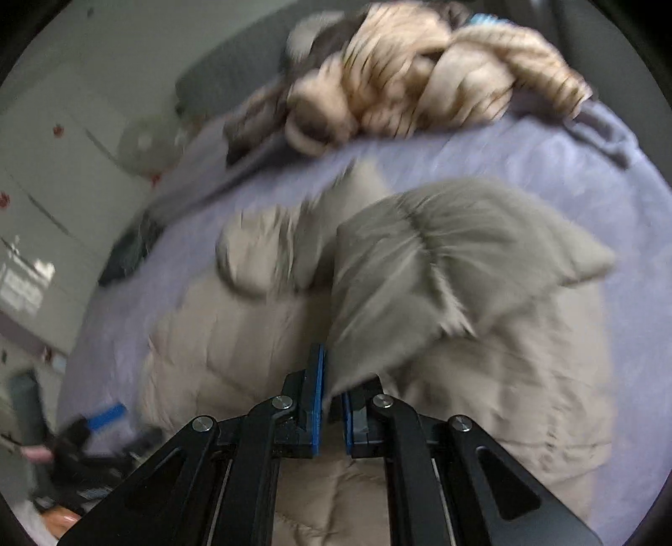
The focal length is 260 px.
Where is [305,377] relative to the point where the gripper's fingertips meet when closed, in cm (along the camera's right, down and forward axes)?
(-1.1, -0.2, -3.7)

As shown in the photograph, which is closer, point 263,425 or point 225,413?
point 263,425

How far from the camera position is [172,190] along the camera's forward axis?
747 mm

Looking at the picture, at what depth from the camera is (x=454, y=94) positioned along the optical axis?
27.0 cm

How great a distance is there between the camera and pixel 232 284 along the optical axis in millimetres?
283

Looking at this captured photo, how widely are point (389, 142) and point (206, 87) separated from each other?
4.809 feet

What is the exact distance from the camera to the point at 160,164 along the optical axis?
1566 mm

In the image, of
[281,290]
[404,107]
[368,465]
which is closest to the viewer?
[368,465]

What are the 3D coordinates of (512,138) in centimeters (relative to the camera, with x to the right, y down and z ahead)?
(25.8, -20.9, 26.0)

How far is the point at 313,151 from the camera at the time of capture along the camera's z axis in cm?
42.1

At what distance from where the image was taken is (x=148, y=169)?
1556 mm

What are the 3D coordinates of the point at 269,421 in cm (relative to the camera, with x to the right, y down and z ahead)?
(-1.8, 3.9, 6.7)

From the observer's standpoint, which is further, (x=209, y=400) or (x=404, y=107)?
(x=404, y=107)

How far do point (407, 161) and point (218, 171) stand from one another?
542 millimetres

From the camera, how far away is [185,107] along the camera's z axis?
3.990ft

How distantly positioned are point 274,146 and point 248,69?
1126mm

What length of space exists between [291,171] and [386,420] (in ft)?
1.62

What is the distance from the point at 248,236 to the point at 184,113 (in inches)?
66.76

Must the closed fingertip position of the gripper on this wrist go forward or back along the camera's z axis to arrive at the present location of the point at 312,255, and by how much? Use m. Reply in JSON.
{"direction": "forward", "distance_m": 0.113}

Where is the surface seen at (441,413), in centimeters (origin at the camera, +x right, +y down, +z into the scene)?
(5.0, 5.8, 10.1)

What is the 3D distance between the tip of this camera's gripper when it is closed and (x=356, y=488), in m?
0.12

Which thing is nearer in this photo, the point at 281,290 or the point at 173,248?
the point at 281,290

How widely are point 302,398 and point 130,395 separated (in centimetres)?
48.5

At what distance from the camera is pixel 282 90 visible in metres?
0.36

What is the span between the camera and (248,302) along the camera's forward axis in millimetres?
277

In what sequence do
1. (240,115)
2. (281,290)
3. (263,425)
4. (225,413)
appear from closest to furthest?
(263,425) → (225,413) → (281,290) → (240,115)

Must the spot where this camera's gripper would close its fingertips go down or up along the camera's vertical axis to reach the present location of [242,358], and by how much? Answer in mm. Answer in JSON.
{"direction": "down", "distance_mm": 33}
